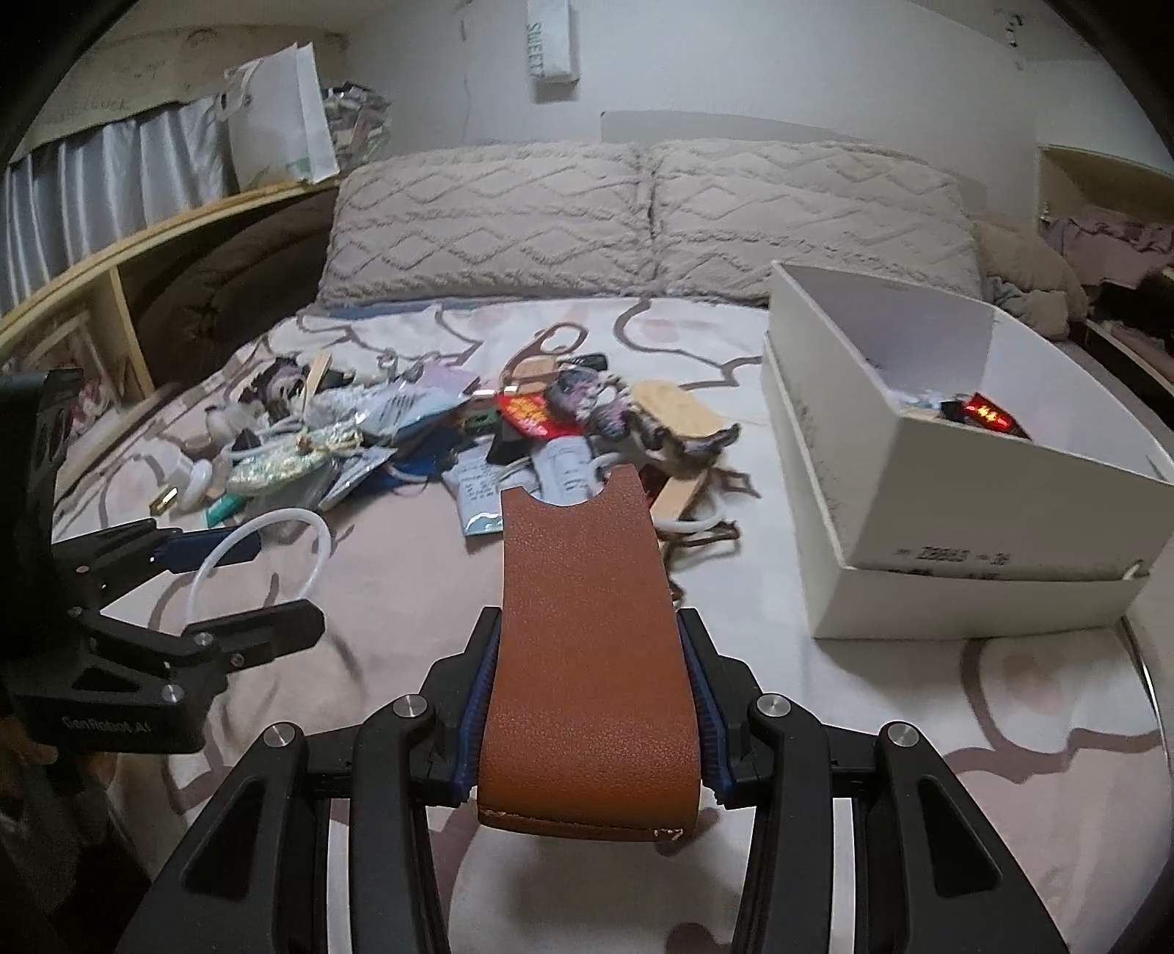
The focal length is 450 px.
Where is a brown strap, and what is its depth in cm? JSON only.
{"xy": [588, 646], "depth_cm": 10.0}
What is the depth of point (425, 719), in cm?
7.2
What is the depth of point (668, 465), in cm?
26.5
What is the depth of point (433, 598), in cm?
21.6
